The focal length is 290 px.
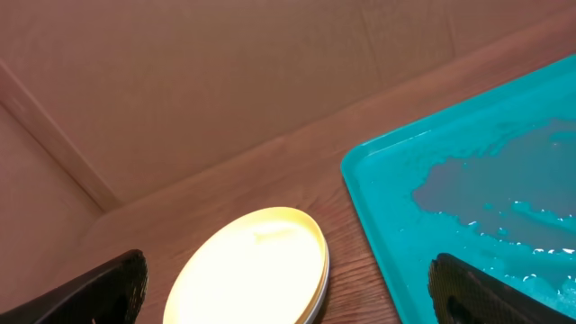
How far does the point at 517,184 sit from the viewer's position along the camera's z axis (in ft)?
0.899

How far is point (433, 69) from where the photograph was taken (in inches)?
21.88

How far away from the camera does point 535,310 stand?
0.060m

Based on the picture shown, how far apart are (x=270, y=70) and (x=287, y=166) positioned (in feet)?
0.639

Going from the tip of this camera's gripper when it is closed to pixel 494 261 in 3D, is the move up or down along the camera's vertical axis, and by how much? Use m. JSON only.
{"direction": "down", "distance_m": 0.044}

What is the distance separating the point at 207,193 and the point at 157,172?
0.622 feet

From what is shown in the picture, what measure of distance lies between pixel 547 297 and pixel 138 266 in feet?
0.824

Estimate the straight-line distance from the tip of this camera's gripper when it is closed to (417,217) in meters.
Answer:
0.238

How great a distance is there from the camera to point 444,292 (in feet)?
0.290

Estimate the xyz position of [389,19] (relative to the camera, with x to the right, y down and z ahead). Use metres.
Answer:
(0.181, -0.260, 0.526)

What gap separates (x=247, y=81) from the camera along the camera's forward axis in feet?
1.863

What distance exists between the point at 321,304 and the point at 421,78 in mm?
458

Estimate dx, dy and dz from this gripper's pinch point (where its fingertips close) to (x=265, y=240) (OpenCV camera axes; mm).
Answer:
(-27, 61, 260)

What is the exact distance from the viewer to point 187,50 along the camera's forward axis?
1.757 feet

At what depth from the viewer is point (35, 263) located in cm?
54.3

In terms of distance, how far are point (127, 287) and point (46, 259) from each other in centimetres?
65.8

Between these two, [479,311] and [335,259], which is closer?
[479,311]

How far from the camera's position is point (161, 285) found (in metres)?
0.385

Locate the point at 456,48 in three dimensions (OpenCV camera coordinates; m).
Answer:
(0.320, -0.220, 0.554)

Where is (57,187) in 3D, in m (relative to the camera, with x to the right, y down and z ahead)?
(-0.515, 0.055, 0.642)

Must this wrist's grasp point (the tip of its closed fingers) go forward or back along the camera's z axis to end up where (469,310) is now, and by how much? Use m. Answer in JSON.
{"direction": "back", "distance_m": 0.018}

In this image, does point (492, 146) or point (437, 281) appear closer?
point (437, 281)

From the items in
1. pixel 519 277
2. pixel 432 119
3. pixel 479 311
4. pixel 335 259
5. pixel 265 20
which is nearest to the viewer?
pixel 479 311

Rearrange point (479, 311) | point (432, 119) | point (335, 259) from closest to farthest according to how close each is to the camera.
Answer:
point (479, 311) → point (335, 259) → point (432, 119)

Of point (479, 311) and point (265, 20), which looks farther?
point (265, 20)

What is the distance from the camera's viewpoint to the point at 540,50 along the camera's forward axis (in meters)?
0.444

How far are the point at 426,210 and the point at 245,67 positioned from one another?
0.411 metres
